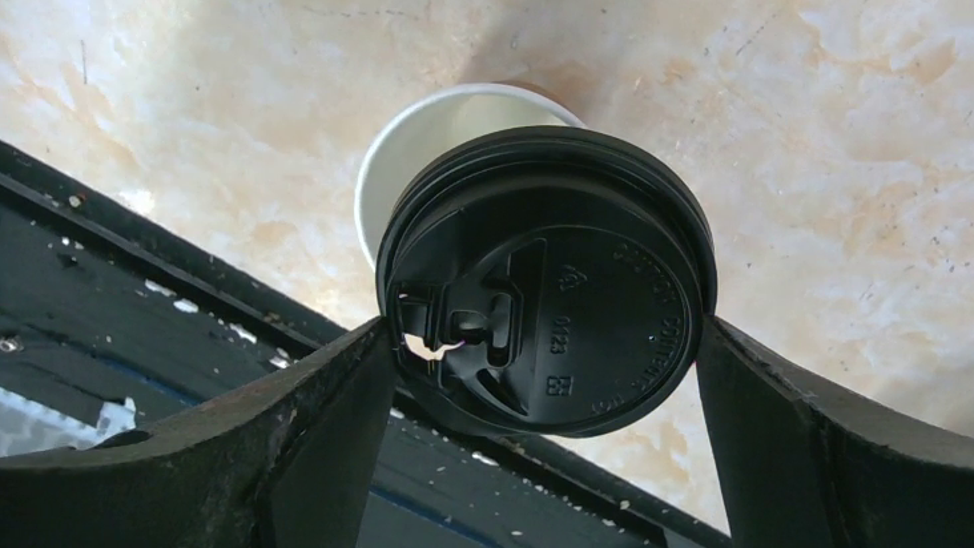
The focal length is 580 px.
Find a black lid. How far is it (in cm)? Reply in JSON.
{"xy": [547, 254], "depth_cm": 13.0}
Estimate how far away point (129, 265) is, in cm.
30.0
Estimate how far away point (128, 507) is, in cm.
5.4
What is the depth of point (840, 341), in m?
0.313
